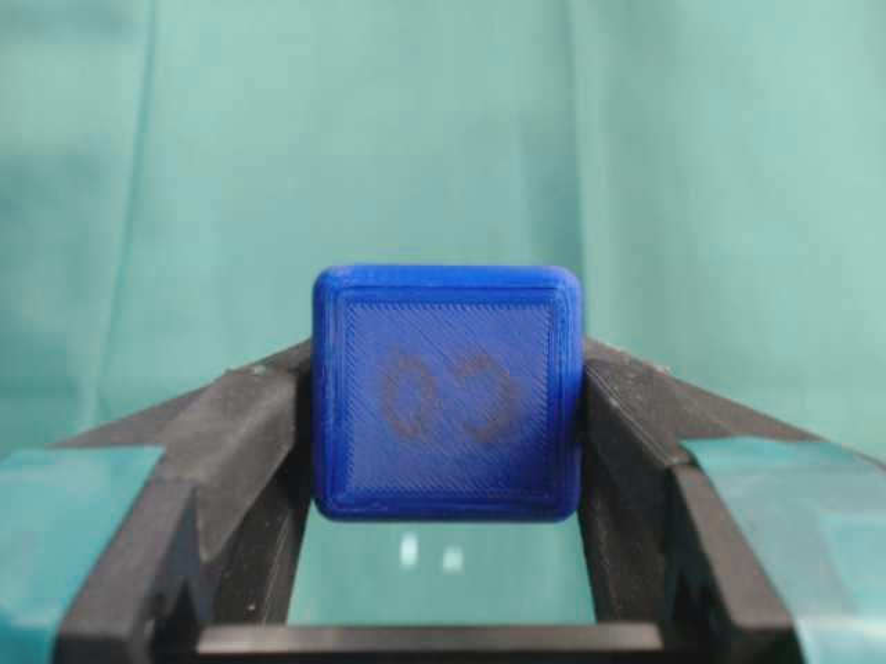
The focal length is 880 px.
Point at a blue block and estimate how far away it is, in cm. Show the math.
Position in the image: (447, 367)
Edges: (313, 391), (578, 393)
Size in pixels = √((578 − 313)² + (393 − 391)²) = 265 px
Physical size ≈ 4.2 cm
Distance = focal length × physical size ÷ size in pixels = 880 × 4.2 ÷ 265 = 13.9 cm
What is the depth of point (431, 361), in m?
0.14
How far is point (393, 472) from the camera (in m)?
0.14
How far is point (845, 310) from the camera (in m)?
0.45
